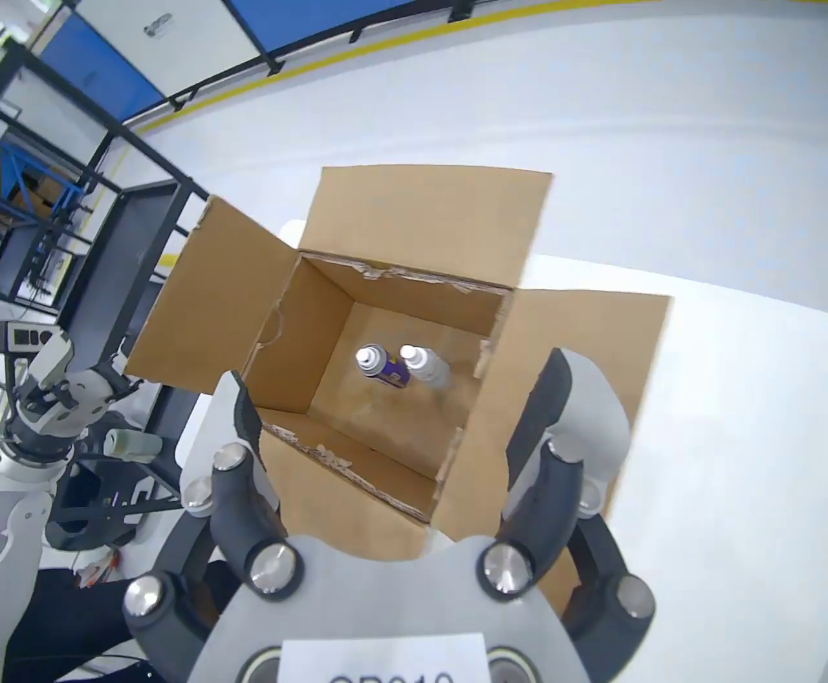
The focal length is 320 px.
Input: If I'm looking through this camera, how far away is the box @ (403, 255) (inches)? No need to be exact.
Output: Approximately 14 in.
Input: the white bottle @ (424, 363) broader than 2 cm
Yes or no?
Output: Yes
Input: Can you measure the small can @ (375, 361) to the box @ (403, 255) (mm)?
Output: Best guess: 136 mm.
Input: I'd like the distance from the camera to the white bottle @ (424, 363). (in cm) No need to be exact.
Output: Roughly 38 cm from the viewpoint.
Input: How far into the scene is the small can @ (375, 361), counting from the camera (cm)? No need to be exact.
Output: The depth is 40 cm.
